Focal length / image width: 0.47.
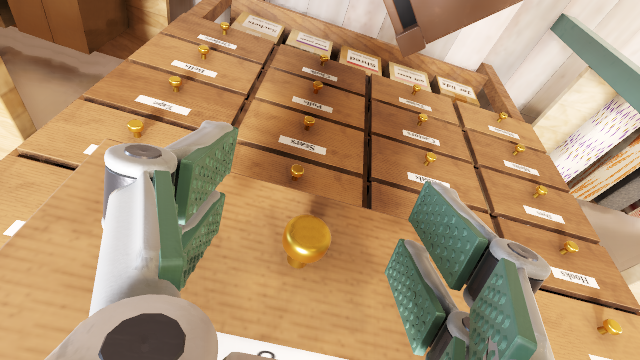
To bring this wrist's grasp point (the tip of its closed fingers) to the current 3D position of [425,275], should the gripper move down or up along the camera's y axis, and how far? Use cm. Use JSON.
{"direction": "down", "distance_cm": 2.1}

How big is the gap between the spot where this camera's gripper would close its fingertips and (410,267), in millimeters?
43

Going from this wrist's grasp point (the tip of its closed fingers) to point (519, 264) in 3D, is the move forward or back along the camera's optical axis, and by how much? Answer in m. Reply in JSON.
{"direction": "back", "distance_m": 0.044}

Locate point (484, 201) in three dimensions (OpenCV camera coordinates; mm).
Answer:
(326, 43, 619)

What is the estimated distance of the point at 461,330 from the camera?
0.098 meters

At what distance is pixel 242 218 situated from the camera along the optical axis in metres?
0.166

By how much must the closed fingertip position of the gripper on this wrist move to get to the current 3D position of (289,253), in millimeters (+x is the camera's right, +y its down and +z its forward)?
(-13, 16, 11)

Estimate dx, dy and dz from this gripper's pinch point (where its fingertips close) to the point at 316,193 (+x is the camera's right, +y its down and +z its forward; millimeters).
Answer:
(-5, 6, 387)

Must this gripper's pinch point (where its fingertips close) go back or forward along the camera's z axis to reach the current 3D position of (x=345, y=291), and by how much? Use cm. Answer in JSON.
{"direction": "forward", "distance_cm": 2.6}

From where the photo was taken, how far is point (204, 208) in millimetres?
119

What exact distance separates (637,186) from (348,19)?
1.207 meters

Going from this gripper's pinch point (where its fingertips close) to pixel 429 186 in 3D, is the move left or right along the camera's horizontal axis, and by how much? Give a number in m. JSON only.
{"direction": "right", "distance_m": 0.046}

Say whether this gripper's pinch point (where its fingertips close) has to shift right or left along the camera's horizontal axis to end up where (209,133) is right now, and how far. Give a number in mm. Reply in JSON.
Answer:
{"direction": "left", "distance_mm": 37}

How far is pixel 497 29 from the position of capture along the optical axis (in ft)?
3.719

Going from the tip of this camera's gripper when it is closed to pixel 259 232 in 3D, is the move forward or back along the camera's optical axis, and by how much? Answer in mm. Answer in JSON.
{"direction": "forward", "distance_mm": 35}

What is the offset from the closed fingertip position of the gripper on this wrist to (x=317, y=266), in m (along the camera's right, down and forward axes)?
(-0.001, 0.028, 0.030)

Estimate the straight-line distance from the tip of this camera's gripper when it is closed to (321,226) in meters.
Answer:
0.016

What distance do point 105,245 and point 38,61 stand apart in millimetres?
1449

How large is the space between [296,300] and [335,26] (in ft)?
3.624

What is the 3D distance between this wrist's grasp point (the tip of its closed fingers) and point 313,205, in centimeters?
5.6
